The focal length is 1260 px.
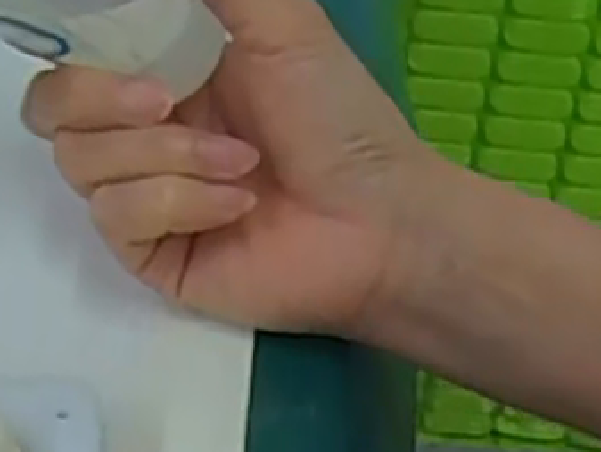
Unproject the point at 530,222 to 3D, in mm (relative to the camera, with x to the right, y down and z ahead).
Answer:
(61, -1, 337)

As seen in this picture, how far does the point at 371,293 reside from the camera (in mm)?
318

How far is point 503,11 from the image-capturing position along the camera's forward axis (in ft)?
3.504

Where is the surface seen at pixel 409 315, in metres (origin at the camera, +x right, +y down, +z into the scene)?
(0.028, 0.023, 0.324)

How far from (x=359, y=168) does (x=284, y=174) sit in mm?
19

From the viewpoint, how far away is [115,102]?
30.9 centimetres

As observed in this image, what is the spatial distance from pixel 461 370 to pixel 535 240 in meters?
0.040

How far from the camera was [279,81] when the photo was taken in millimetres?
309

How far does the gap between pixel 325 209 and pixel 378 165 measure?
0.017 metres

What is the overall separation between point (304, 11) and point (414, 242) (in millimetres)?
64

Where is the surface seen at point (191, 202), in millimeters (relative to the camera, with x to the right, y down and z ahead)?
(-27, -6, 305)

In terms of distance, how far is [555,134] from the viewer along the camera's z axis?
1.129 metres

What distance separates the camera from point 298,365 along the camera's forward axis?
1.075ft

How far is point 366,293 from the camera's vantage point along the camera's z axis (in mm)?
317

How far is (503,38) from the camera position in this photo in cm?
108.4

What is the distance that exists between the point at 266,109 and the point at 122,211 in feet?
0.144

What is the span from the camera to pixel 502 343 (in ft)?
1.094
